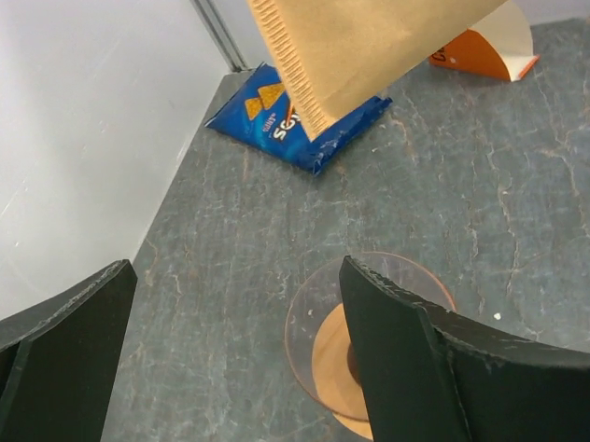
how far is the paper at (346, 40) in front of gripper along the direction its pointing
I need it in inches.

1.7 inches.

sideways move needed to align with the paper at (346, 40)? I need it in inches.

Right: 1.4 inches.

